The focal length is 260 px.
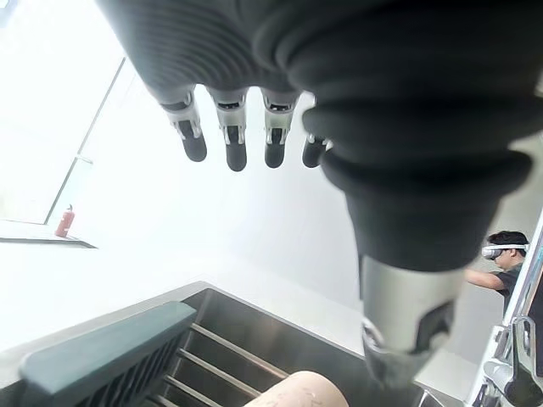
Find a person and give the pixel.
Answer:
(501, 262)

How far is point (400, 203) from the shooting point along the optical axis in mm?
54

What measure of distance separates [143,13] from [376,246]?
3.18 inches

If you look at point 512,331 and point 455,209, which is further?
point 512,331

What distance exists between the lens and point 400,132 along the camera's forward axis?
0.048 metres

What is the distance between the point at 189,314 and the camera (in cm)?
25.3

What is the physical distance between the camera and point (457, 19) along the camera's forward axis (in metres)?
0.037

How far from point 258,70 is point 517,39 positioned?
0.065 m

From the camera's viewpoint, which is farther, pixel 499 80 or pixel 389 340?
pixel 389 340

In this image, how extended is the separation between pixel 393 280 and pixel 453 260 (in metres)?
0.015

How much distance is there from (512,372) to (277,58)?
43.2 centimetres

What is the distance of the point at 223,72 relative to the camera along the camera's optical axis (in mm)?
85

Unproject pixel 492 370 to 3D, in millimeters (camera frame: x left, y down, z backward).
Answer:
(-277, 196, -333)

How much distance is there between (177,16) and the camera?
6.6cm

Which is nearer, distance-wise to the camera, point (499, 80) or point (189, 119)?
point (499, 80)

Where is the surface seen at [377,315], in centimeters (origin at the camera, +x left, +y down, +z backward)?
(-2.7, 2.6, -7.0)

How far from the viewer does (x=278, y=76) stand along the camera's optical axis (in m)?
0.085

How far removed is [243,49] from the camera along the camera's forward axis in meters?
0.073
